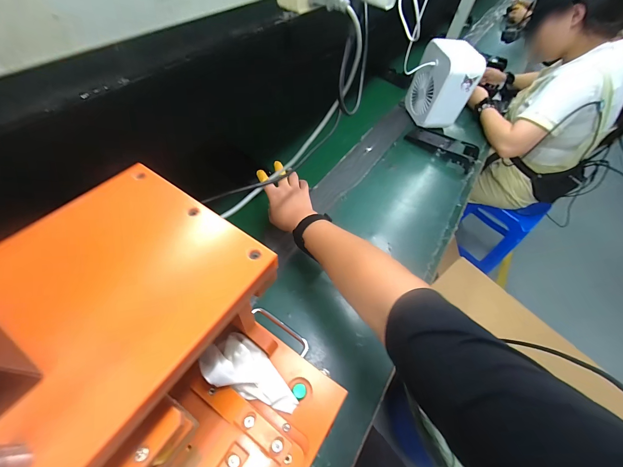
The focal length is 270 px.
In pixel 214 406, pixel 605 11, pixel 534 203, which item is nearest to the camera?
pixel 214 406

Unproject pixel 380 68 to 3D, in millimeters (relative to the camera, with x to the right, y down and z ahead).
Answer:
(326, -786, 1278)

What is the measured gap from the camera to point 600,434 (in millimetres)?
172

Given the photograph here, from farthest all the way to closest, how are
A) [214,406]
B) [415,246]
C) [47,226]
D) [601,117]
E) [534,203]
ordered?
[534,203], [601,117], [415,246], [214,406], [47,226]

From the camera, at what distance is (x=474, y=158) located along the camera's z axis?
813mm

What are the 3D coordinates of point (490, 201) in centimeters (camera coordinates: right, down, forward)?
(76.6, -13.7, 115.1)

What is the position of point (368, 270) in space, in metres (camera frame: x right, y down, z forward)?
(0.074, 0.048, 0.349)

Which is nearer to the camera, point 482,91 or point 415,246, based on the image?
point 415,246

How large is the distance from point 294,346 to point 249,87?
93.9 cm

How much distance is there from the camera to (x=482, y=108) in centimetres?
96.2

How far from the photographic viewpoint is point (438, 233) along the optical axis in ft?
2.087

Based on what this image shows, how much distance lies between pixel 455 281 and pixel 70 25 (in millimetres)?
1091

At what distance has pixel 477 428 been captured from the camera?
0.675 ft

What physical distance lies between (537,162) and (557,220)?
1.902 ft

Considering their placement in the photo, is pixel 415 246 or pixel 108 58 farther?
pixel 108 58

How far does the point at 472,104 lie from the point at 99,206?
120.6 cm

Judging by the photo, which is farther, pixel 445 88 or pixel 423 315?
pixel 445 88

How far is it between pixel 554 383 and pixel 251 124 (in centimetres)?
102.1

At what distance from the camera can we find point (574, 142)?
86.4 centimetres

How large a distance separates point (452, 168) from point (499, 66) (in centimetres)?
93.6

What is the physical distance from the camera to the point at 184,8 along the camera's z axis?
0.702ft

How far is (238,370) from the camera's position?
0.999ft

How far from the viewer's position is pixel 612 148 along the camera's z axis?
1028 mm
